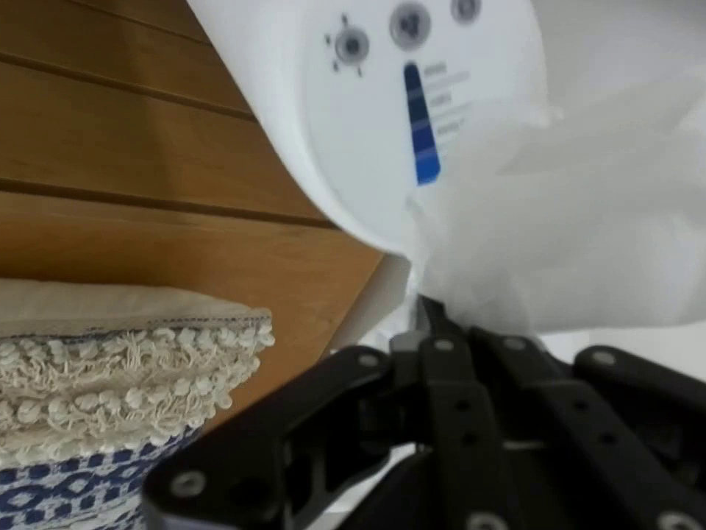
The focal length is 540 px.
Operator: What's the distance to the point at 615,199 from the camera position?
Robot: 0.166 m
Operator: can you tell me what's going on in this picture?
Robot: a black gripper is by some thin white material, next to a white device with round buttons, a wooden surface and a fringed, blue and white patterned fabric item.
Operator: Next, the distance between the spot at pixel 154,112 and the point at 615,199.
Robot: 0.576 m
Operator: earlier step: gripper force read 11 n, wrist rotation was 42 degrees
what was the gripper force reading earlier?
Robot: the gripper force read 11 n.
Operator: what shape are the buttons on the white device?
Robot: round
